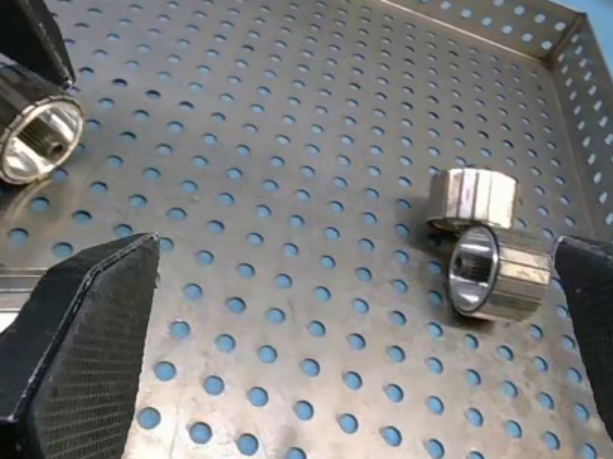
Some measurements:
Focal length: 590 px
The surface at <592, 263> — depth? 9.1 cm
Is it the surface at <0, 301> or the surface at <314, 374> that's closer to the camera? the surface at <0, 301>
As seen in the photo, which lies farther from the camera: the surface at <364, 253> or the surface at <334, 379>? the surface at <364, 253>
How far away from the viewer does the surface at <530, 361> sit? 23.3 cm
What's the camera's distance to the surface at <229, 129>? 25.7 cm
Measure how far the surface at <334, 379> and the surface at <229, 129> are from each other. 11.8 cm
